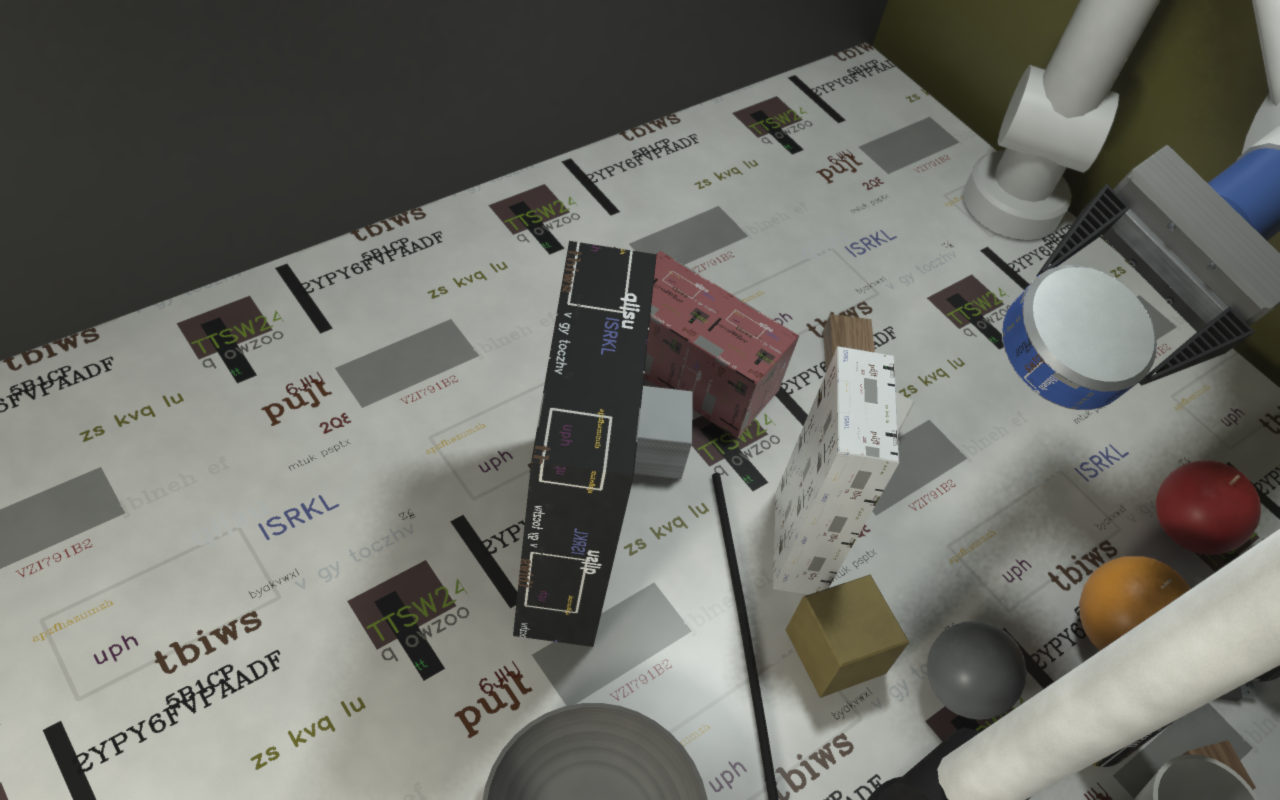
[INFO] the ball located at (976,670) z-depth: 76.4 centimeters
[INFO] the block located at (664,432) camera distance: 86.2 centimeters
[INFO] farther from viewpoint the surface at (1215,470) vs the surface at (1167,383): the surface at (1167,383)
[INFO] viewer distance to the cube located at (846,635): 77.4 centimeters
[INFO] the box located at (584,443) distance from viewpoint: 63.9 centimeters
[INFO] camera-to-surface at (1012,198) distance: 110.7 centimeters
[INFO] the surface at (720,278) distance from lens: 103.8 centimeters
